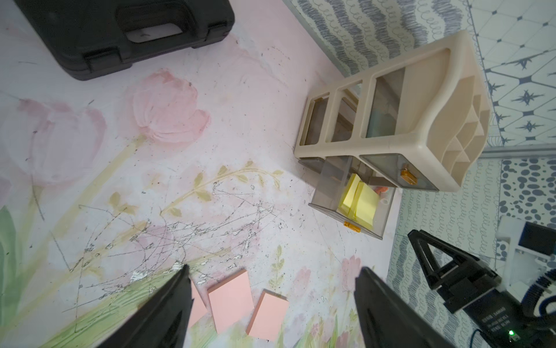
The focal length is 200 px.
Operator: Sideways, where's the black case at column 80, row 28 compared to the fingertips?
a: left 20.3 cm
b: right 20.3 cm
Robot: a: left 20.3 cm
Operator: How far forward until the jaws are level with the black case at column 80, row 28?
a: 18.2 cm
b: 9.9 cm
Robot: a: 18.2 cm
